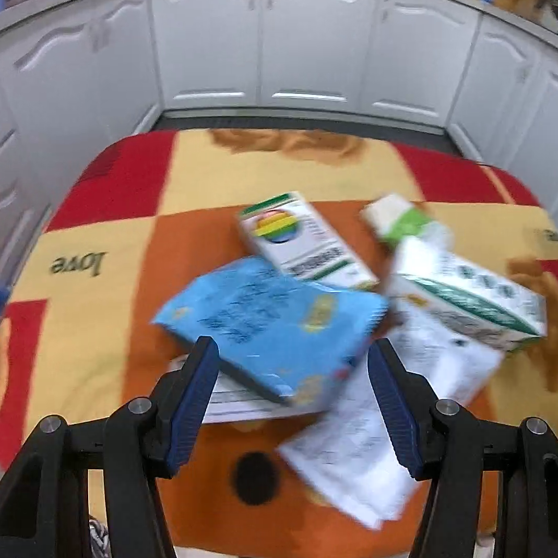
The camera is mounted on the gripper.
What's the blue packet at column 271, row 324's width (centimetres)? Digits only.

6.6

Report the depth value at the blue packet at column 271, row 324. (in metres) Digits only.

0.168

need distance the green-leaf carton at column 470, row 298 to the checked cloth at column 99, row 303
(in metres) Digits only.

0.261

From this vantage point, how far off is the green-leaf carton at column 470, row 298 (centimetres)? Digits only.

17.9

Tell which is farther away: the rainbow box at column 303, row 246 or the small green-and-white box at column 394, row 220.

small green-and-white box

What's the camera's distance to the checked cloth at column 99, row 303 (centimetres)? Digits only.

21.3

